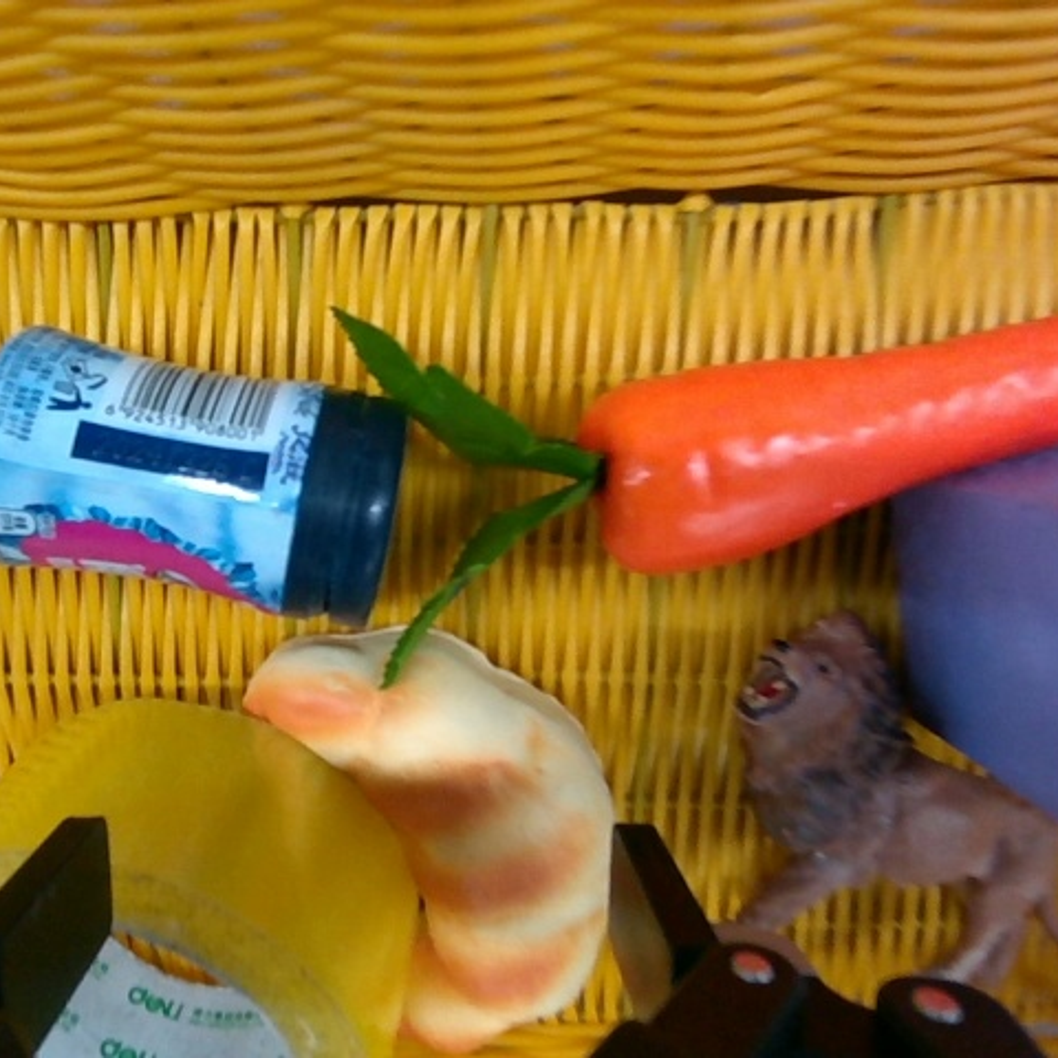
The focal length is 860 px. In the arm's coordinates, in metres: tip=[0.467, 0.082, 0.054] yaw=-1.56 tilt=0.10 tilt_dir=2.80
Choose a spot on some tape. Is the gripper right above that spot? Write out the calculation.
Tape: at (254, 865)
Going straight down, the gripper lands at: (377, 783)
Gap right in the picture ≈ -0.021 m
Gap up in the picture ≈ -0.004 m
Picture right, in the arm's axes = (cos(yaw), sin(yaw)) = (cos(-1.56), sin(-1.56)) = (0.011, -1.000)
Picture up, in the arm's axes = (-sin(yaw), cos(yaw)) = (1.000, 0.011)
Move = gap right × picture right + gap up × picture up = -0.021 × (0.011, -1.000) + (-0.004) × (1.000, 0.011) = (-0.004, 0.021) m
New position = tip + move = (0.467, 0.082) + (-0.004, 0.021) = (0.463, 0.103) m
Length of the move = √((-0.004)² + 0.021²) = 0.021 m
Lined up (within 0.02 m)? 0.021 ≥ 0.02, so no
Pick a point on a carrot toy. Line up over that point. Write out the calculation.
Carrot toy: at (710, 463)
Going straight down, the gripper lands at: (377, 783)
Gap right in the picture ≈ 0.068 m
Gap up in the picture ≈ 0.069 m
Picture right, in the arm's axes = (cos(yaw), sin(yaw)) = (cos(-1.56), sin(-1.56)) = (0.011, -1.000)
Picture up, in the arm's axes = (-sin(yaw), cos(yaw)) = (1.000, 0.011)
Move = gap right × picture right + gap up × picture up = 0.068 × (0.011, -1.000) + 0.069 × (1.000, 0.011) = (0.070, -0.067) m
New position = tip + move = (0.467, 0.082) + (0.070, -0.067) = (0.537, 0.015) m
Length of the move = √(0.070² + (-0.067)²) = 0.097 m
Lined up already (within 0.02 m)? 0.097 ≥ 0.02, so no
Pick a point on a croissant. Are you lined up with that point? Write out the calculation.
Croissant: at (486, 776)
Going straight down, the gripper lands at: (377, 783)
Gap right in the picture ≈ 0.024 m
Gap up in the picture ≈ 0.003 m
Picture right, in the arm's axes = (cos(yaw), sin(yaw)) = (cos(-1.56), sin(-1.56)) = (0.011, -1.000)
Picture up, in the arm's axes = (-sin(yaw), cos(yaw)) = (1.000, 0.011)
Move = gap right × picture right + gap up × picture up = 0.024 × (0.011, -1.000) + 0.003 × (1.000, 0.011) = (0.003, -0.024) m
New position = tip + move = (0.467, 0.082) + (0.003, -0.024) = (0.470, 0.058) m
Length of the move = √(0.003² + (-0.024)²) = 0.024 m
Lined up (within 0.02 m)? 0.024 ≥ 0.02, so no
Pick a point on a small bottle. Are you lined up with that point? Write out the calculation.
Small bottle: at (250, 490)
Going straight down, the gripper lands at: (377, 783)
Gap right in the picture ≈ -0.020 m
Gap up in the picture ≈ 0.067 m
Picture right, in the arm's axes = (cos(yaw), sin(yaw)) = (cos(-1.56), sin(-1.56)) = (0.011, -1.000)
Picture up, in the arm's axes = (-sin(yaw), cos(yaw)) = (1.000, 0.011)
Move = gap right × picture right + gap up × picture up = -0.020 × (0.011, -1.000) + 0.067 × (1.000, 0.011) = (0.067, 0.021) m
New position = tip + move = (0.467, 0.082) + (0.067, 0.021) = (0.534, 0.103) m
Length of the move = √(0.067² + 0.021²) = 0.070 m
Lined up (within 0.02 m)? 0.070 ≥ 0.02, so no
